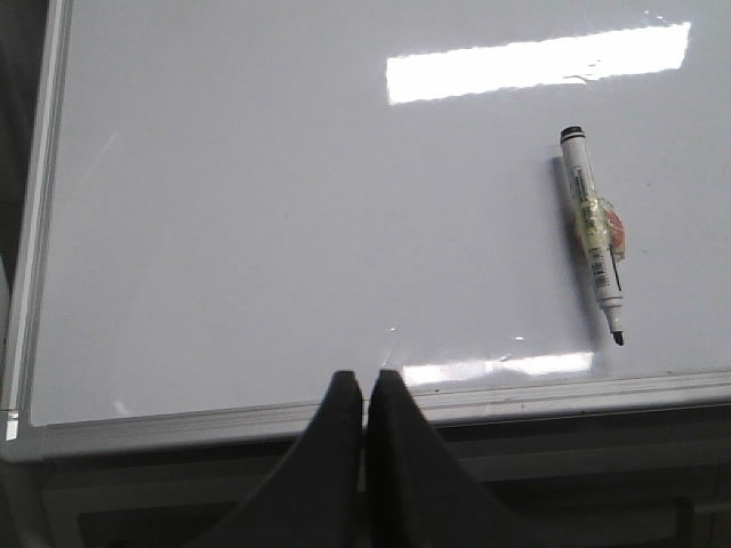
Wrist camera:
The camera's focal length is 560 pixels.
[INFO] the marker distance to camera: 33.5 centimeters
[INFO] the whiteboard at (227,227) side-to-side offset from the jaws: Left: 8.7 centimeters
[INFO] lateral correction for the marker: Right: 13.8 centimeters
